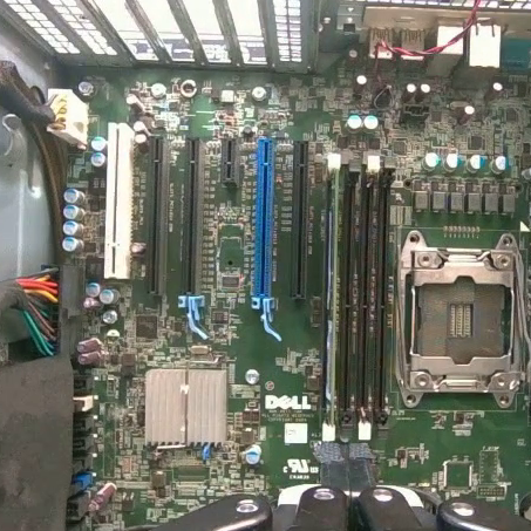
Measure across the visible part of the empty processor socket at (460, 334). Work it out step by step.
Real span ≈ 8.3 cm
Edges: (460, 249), (460, 392)
Span in the image = 392 - 249 = 143 px
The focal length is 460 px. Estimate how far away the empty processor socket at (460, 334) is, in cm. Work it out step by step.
Distance = focal length × real span / span in the image = 460 × 8.3 / 143 = 26.7 cm
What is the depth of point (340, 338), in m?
0.267
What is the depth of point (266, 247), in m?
0.262
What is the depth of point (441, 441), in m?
0.272
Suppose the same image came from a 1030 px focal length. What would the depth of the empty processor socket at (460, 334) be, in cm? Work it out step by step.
Distance = focal length × real span / span in the image = 1030 × 8.3 / 143 = 59.8 cm
